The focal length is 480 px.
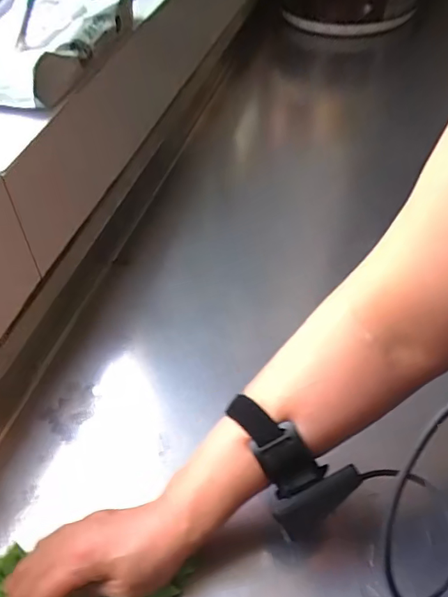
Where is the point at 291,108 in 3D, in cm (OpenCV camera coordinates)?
(14.5, -39.5, 124.9)

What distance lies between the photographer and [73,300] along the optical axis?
1.854 ft

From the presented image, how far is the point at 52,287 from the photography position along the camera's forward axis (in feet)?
1.743

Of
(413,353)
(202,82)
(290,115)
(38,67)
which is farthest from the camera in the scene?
(290,115)

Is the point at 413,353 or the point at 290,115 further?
the point at 290,115

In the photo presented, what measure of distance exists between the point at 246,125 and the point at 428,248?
3.087ft

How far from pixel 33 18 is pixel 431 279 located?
0.530 metres

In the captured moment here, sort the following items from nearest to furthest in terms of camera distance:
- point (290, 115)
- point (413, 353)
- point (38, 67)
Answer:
point (413, 353)
point (38, 67)
point (290, 115)

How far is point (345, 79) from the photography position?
4.367 ft

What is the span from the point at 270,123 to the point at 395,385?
99.0 cm

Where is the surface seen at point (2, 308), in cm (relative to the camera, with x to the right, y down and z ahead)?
(-31.4, 2.2, 68.3)

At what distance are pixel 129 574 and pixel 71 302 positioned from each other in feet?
1.093

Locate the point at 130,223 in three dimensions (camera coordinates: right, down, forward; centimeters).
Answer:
(-13.0, -9.0, 70.2)

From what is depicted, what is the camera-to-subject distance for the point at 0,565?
13.79 inches

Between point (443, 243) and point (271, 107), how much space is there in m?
1.010

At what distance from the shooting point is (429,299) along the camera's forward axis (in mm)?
286

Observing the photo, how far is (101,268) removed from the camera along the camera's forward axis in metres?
0.627

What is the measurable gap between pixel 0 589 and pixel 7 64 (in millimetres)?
494

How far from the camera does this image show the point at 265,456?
12.81 inches

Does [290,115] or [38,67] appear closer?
[38,67]

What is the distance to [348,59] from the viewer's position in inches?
51.32

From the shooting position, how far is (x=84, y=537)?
323 millimetres
